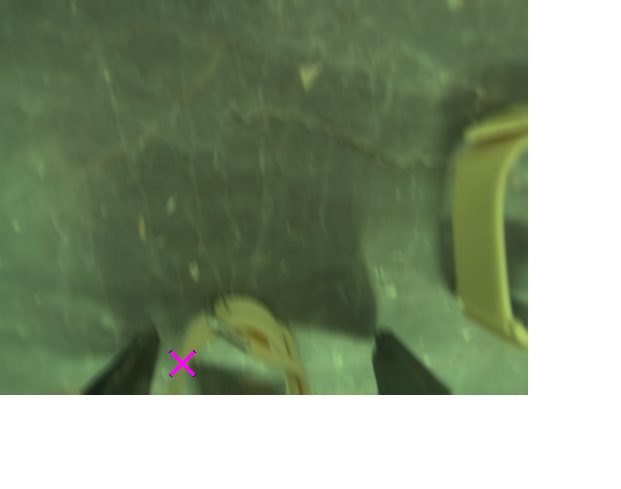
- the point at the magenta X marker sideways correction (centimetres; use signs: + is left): +3
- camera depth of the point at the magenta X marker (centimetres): 8
